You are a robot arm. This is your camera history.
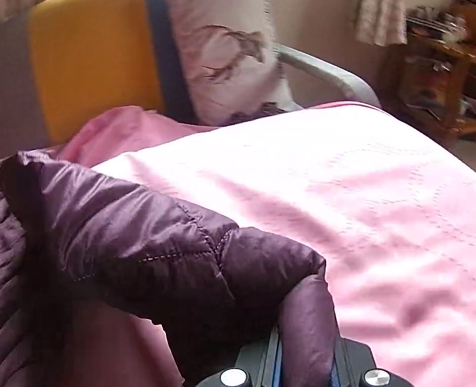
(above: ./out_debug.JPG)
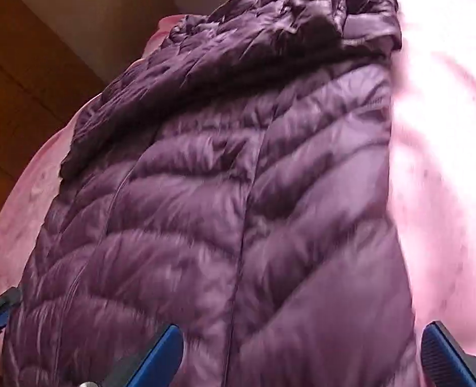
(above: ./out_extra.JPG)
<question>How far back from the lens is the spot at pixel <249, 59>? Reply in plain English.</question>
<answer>The camera is 24.6 centimeters from the spot at pixel <249, 59>.</answer>
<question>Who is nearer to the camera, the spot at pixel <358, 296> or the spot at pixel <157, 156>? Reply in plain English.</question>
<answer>The nearer one is the spot at pixel <358, 296>.</answer>
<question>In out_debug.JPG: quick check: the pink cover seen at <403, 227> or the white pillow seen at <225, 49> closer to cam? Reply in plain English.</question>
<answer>The pink cover, I think.</answer>
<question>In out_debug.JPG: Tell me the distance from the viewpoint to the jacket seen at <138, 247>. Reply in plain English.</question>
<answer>It's 12.1 centimeters away.</answer>
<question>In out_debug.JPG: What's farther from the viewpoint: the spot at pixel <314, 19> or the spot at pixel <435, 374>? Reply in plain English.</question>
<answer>The spot at pixel <314, 19>.</answer>
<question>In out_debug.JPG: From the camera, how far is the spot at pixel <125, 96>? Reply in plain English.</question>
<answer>91.4 centimeters.</answer>
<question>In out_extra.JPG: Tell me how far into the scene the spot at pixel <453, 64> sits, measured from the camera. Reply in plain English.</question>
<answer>About 19.3 centimeters from the camera.</answer>
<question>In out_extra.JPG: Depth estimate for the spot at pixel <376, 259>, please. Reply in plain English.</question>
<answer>Estimated at 11.9 centimeters.</answer>
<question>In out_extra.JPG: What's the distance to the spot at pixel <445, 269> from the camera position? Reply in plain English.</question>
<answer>The spot at pixel <445, 269> sits about 11.7 centimeters away.</answer>
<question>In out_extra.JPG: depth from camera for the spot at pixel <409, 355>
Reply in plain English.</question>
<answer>The depth is 9.4 centimeters.</answer>
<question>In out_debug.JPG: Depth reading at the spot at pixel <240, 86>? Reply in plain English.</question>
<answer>Roughly 89.0 centimeters from the viewpoint.</answer>
